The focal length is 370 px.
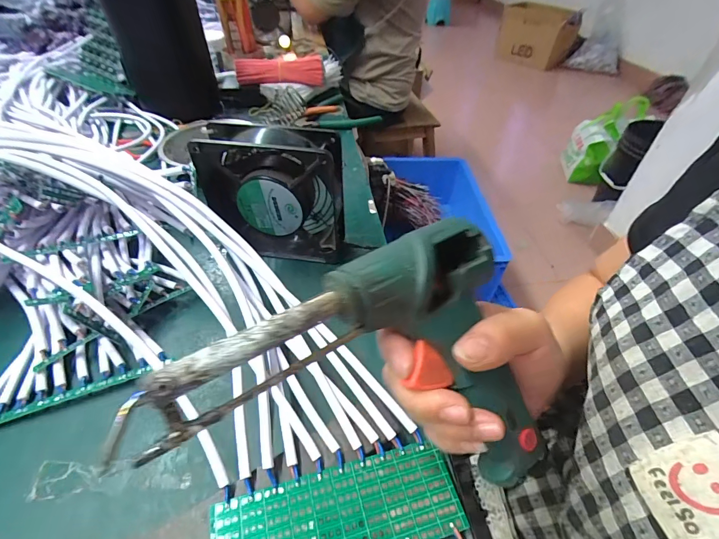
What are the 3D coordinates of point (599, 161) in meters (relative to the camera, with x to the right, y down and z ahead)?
(1.290, -0.582, 1.980)

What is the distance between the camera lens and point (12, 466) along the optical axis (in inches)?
8.99

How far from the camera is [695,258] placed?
194 millimetres

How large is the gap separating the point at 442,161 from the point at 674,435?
3.743 feet

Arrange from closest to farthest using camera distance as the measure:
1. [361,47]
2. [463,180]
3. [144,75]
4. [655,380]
[655,380]
[144,75]
[361,47]
[463,180]

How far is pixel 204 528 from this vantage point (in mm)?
194

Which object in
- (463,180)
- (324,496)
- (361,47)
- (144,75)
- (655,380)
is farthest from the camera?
(463,180)

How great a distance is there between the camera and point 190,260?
0.266 meters

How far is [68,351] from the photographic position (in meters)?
0.274

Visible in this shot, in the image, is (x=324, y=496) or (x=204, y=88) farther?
(x=204, y=88)

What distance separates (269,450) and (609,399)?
188 millimetres

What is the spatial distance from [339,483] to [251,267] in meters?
0.160

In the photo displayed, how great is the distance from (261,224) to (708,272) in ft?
1.019

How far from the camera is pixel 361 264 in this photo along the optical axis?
17.2 centimetres

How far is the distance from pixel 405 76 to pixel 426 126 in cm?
23.2

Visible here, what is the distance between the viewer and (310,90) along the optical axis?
65.8 cm

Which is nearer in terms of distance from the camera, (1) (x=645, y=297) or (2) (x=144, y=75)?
(1) (x=645, y=297)

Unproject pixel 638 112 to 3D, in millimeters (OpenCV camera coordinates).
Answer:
(1589, -894, 2102)

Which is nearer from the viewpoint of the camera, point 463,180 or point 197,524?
point 197,524

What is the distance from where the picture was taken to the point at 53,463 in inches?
9.09

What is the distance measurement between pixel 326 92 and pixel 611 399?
2.105ft

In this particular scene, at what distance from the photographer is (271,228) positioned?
34.2 centimetres

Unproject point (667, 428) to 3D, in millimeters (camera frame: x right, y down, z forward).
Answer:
(140, 72, 168)
